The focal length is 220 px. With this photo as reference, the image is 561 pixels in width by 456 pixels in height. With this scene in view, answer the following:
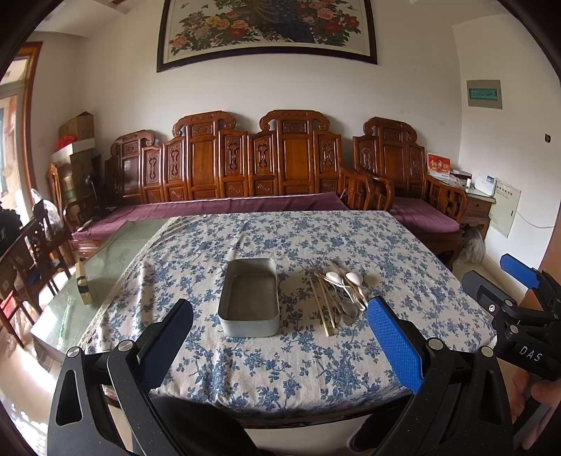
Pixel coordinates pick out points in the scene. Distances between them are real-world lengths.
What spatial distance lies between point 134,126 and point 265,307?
6.325 ft

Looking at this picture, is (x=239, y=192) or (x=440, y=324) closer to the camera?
(x=440, y=324)

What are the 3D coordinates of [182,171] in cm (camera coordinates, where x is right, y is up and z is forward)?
(-77.5, 53.0, 152.3)

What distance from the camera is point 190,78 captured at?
126.4 centimetres

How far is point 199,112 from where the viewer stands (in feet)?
4.635

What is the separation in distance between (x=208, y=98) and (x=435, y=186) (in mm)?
1951

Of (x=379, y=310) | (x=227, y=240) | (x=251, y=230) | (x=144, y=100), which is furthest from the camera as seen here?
(x=144, y=100)

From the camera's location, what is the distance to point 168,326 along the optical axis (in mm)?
85

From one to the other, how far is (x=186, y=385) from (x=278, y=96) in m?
1.738

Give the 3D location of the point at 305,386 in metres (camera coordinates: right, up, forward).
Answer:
(0.044, -0.253, 0.305)

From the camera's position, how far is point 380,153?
1.502 meters

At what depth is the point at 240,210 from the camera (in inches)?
51.69

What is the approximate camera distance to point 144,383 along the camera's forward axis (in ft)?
0.185

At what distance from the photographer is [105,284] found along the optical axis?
514mm

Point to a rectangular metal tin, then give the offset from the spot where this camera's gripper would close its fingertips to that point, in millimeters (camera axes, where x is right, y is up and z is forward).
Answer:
(250,298), offset (-72, -109, 372)

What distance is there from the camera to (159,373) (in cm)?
6.9

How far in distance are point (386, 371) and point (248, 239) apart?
60.2 centimetres

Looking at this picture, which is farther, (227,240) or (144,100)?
(144,100)
